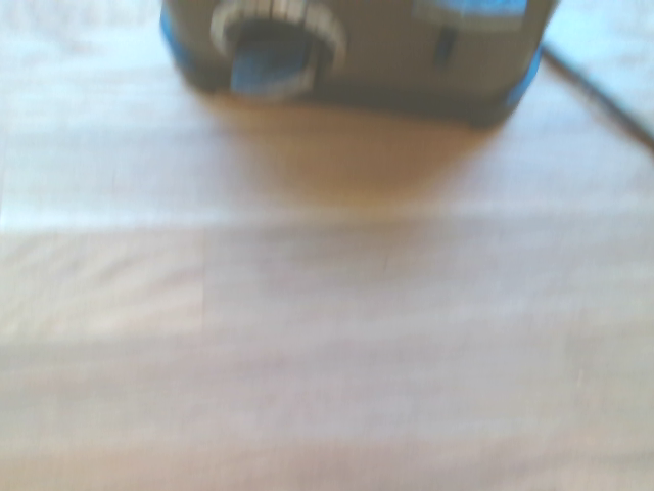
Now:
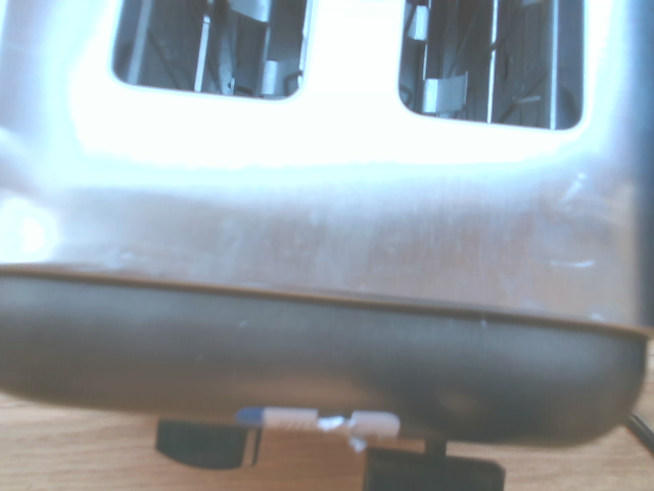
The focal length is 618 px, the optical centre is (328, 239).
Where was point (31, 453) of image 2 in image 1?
[107, 157]
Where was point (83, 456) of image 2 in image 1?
[153, 162]
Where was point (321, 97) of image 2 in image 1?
out of view
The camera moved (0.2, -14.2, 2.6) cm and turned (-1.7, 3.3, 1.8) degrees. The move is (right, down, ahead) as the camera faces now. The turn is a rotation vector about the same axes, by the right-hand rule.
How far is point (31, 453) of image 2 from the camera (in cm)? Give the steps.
Same point in image 1: (107, 157)
Lens distortion: small
Without the rotation = (107, 157) rotated by (1.7, -3.3, -1.8) degrees = (62, 144)
Disparity in y = 144 − 453 = -309 px
Pixels from centre = 144 − 239 = -95 px
Depth = (focal length × move down − pixels from centre × move ahead) / disparity = (618 × (-14.2) − (-95) × 2.6) / (-309) = (-8775.6 − (-247)) / (-309) = -8528.6 / (-309) = 27.6 cm
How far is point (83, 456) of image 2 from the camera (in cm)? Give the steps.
Same point in image 1: (153, 162)
Lens distortion: small
Without the rotation = (153, 162) rotated by (1.7, -3.3, -1.8) degrees = (110, 148)
Disparity in y = 148 − 456 = -308 px
Pixels from centre = 148 − 239 = -91 px
Depth = (focal length × move down − pixels from centre × move ahead) / disparity = (618 × (-14.2) − (-91) × 2.6) / (-308) = (-8775.6 − (-236.6)) / (-308) = -8539 / (-308) = 27.7 cm
